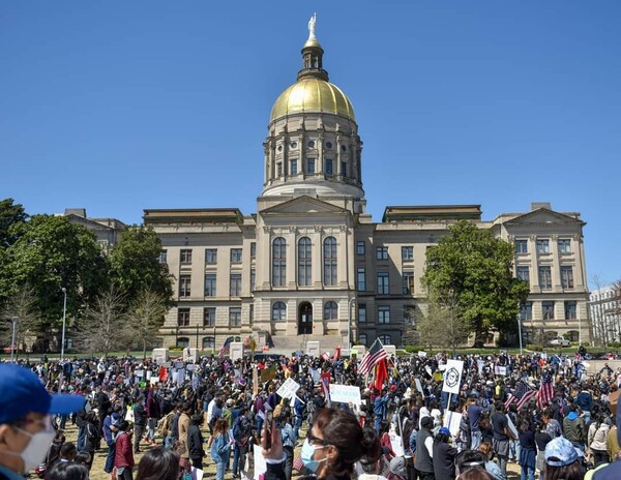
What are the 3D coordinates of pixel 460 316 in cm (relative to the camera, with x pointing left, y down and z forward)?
(-1549, 788, 5891)

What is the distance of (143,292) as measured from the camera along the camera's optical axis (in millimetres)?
58312

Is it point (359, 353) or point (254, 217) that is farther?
point (254, 217)

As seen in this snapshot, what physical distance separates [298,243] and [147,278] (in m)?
16.9

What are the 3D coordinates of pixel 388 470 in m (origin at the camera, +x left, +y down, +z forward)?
(-1.05, 3.08, 7.61)

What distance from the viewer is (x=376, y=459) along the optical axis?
512 centimetres

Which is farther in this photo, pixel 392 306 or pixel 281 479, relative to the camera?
pixel 392 306

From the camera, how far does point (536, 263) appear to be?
69.6 metres

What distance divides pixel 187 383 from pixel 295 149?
5448 cm

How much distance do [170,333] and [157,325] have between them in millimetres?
17145

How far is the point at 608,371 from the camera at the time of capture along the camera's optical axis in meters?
34.5

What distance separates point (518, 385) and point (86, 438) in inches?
597

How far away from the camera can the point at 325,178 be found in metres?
75.7

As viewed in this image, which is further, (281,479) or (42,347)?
(42,347)

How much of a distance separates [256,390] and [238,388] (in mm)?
7020

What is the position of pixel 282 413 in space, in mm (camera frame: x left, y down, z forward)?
(694, 4230, 13875)

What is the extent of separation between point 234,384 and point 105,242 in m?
50.6

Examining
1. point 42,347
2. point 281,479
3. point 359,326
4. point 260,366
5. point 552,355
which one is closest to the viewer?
point 281,479

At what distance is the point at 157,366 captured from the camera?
35.5 m

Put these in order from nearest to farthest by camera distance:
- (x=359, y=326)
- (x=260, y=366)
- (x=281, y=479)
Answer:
(x=281, y=479), (x=260, y=366), (x=359, y=326)

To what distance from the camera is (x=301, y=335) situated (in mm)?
60625

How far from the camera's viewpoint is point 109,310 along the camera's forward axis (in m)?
46.0

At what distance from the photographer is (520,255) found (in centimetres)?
7012
